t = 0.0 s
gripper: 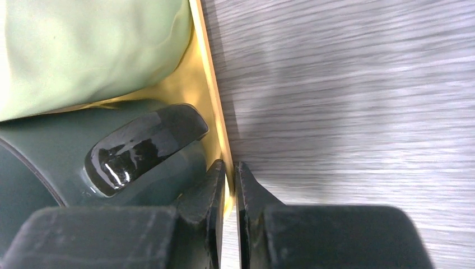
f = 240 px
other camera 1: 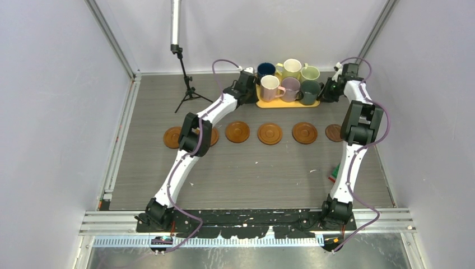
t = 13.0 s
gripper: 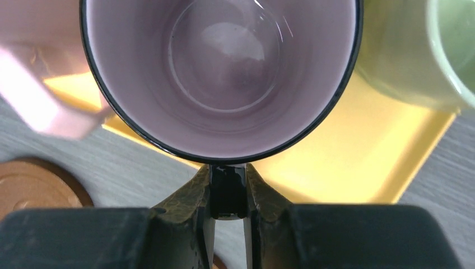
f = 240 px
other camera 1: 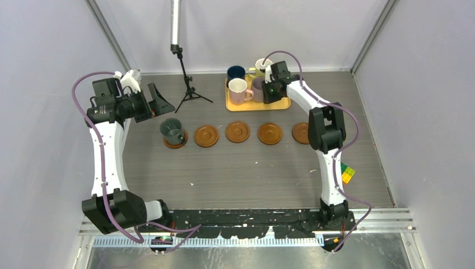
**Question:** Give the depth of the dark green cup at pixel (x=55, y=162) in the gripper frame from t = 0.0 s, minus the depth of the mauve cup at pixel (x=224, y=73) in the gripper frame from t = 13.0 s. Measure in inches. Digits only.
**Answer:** -3.2

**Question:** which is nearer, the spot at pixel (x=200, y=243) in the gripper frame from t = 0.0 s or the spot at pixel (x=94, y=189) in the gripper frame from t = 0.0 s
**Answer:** spot at pixel (x=200, y=243) in the gripper frame from t = 0.0 s

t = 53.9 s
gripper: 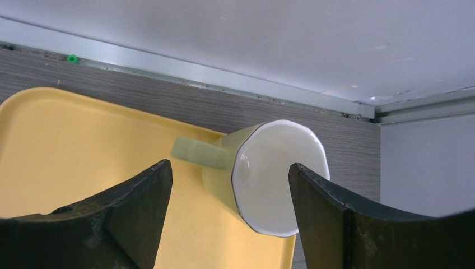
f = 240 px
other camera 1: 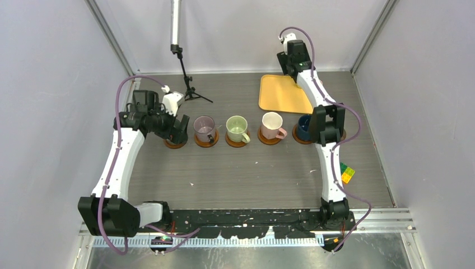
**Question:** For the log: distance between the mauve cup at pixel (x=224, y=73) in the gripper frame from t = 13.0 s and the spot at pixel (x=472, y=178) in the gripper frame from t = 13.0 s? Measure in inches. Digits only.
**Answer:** 7.6

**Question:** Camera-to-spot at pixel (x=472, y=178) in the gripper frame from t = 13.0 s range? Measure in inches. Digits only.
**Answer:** 6.8

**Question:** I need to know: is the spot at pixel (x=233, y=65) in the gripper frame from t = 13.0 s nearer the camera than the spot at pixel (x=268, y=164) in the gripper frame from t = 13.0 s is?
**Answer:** yes

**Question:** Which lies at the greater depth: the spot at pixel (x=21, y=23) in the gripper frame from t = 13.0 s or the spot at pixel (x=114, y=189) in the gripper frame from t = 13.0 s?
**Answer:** spot at pixel (x=114, y=189) in the gripper frame from t = 13.0 s

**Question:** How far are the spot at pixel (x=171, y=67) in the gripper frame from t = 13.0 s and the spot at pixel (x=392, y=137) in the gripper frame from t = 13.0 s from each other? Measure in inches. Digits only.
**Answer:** 6.2

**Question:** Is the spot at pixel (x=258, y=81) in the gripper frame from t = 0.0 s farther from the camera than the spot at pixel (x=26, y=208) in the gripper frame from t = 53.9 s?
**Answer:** no

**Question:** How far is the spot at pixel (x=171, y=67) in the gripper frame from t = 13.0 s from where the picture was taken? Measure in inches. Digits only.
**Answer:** 5.8

